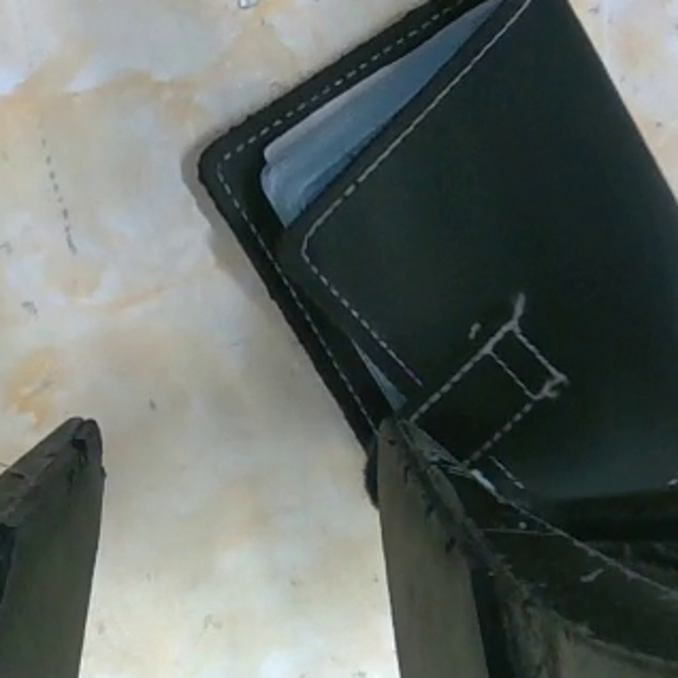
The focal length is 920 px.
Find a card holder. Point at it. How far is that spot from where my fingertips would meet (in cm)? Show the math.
Where the fingertips would meet: pixel (236, 446), depth: about 14.9 cm
Card holder: pixel (444, 199), depth: about 17.3 cm
Ahead = object depth - fingertip depth = 17.3 - 14.9 = 2.4 cm
Right of the fingertips: about 3.9 cm
Down from the fingertips: about -4.3 cm
Distance = sqrt(ahead^2 + right^2 + down^2) = sqrt(2.4^2 + 3.9^2 + (-4.3)^2) = 6.3 cm
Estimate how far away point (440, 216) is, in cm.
17.3
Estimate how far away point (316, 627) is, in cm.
19.9
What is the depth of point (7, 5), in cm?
16.4
